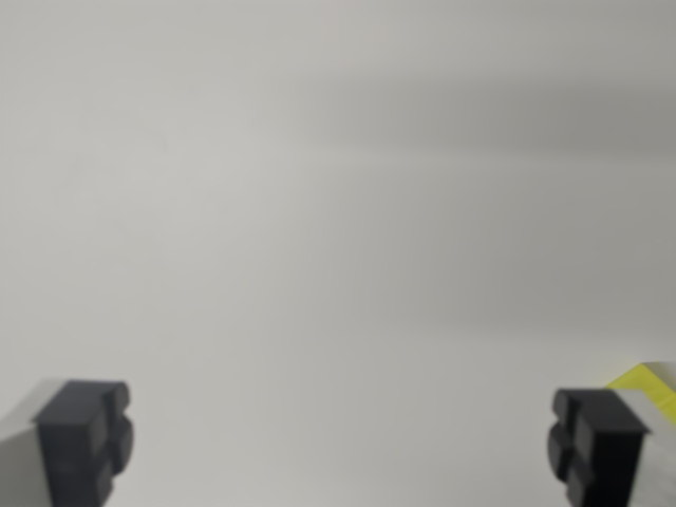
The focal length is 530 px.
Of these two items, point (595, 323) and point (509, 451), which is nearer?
point (595, 323)

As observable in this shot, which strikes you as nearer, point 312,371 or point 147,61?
point 147,61

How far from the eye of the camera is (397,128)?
40.8cm

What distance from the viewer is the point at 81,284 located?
45.3 centimetres

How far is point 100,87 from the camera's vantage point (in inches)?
16.28

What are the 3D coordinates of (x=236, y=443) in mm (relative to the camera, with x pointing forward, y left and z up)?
(486, 100, -170)

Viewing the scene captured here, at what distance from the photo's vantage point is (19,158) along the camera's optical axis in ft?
1.409

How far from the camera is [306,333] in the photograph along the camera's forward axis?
17.93 inches

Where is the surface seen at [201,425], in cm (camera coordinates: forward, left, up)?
(48.3, 13.0, -15.3)

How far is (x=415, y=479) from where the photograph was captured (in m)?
0.487

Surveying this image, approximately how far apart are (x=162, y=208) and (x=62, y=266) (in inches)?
3.97

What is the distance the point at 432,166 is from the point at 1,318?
15.22 inches

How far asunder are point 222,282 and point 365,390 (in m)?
0.155

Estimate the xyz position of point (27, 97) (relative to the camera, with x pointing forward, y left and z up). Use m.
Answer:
(0.418, 0.247, 0.122)

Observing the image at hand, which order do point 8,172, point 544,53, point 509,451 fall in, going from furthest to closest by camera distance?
point 509,451 → point 8,172 → point 544,53

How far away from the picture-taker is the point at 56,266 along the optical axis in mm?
450

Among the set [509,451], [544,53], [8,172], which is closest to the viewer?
[544,53]

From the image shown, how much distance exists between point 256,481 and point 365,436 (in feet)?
0.367

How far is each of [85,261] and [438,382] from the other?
315 millimetres

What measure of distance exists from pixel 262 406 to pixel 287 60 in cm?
29.1

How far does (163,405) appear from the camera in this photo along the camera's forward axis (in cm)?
48.0

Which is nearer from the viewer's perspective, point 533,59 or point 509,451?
point 533,59

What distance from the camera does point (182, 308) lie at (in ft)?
1.492
